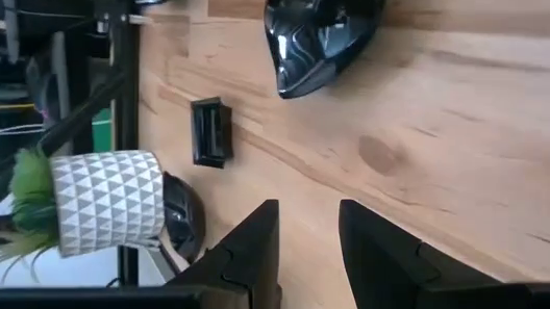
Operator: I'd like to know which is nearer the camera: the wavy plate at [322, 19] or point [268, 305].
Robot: point [268, 305]
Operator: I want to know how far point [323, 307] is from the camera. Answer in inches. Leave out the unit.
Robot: 9.0
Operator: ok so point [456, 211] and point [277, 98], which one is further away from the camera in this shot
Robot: point [277, 98]
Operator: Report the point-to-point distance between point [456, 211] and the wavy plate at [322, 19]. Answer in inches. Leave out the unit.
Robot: 4.4
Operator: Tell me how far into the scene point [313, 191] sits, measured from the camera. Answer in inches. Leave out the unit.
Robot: 8.9
